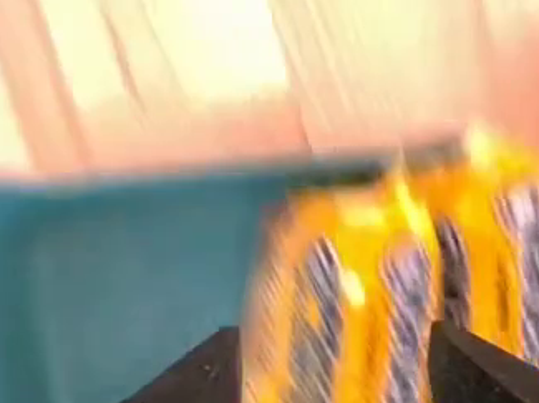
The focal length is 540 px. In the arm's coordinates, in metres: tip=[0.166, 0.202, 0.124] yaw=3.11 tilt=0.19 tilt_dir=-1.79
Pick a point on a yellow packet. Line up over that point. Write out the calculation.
Yellow packet: at (377, 342)
Going straight down, the gripper lands at: (293, 248)
Gap right in the picture ≈ 0.022 m
Gap up in the picture ≈ -0.017 m
Picture right, in the arm's axes = (cos(yaw), sin(yaw)) = (cos(3.11), sin(3.11)) = (-1.000, 0.032)
Picture up, in the arm's axes = (-sin(yaw), cos(yaw)) = (-0.032, -1.000)
Move = gap right × picture right + gap up × picture up = 0.022 × (-1.000, 0.032) + (-0.017) × (-0.032, -1.000) = (-0.021, 0.018) m
Goal = tip + move = (0.166, 0.202) + (-0.021, 0.018) = (0.145, 0.220) m
Length of the move = √((-0.021)² + 0.018²) = 0.028 m
Lined up already (within 0.02 m)? 0.028 ≥ 0.02, so no
